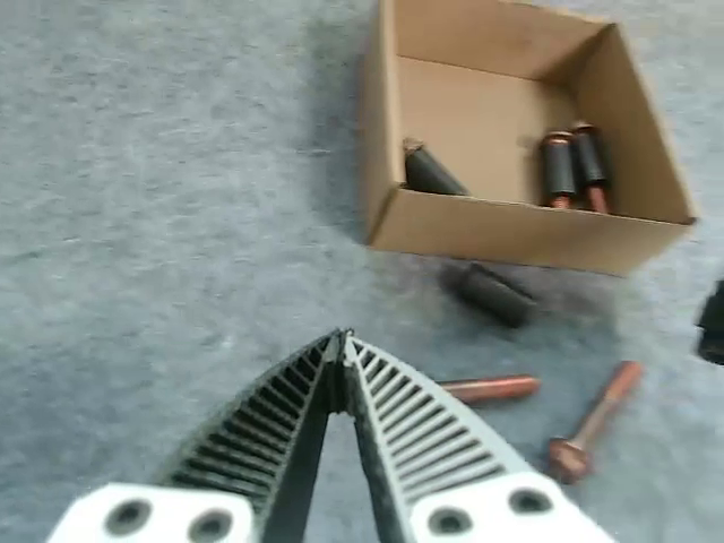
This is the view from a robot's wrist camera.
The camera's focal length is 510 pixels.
How far back from the lens is the spot at pixel [353, 489]?
Options: 139 millimetres | 198 millimetres
198 millimetres
Say which is nearer to the lens: the spot at pixel [522, 511] or the spot at pixel [341, 299].
Options: the spot at pixel [341, 299] | the spot at pixel [522, 511]
the spot at pixel [522, 511]
Quick one: the spot at pixel [95, 306] nearer the lens than the spot at pixel [322, 136]?
Options: Yes | No
Yes
Of the two, the spot at pixel [593, 438] and the spot at pixel [587, 54], which one is farther back?
Options: the spot at pixel [593, 438] | the spot at pixel [587, 54]
the spot at pixel [587, 54]
The spot at pixel [341, 299] to the spot at pixel [95, 306], how far?
Options: 160 millimetres | 104 millimetres
104 millimetres
How far is the spot at pixel [593, 438] located from the spot at pixel [522, 511]?
Options: 282 millimetres | 175 millimetres | 454 millimetres | 108 millimetres
175 millimetres
Please give distance of the spot at pixel [587, 54] from the spot at pixel [353, 489].
Options: 298 millimetres | 588 millimetres
298 millimetres
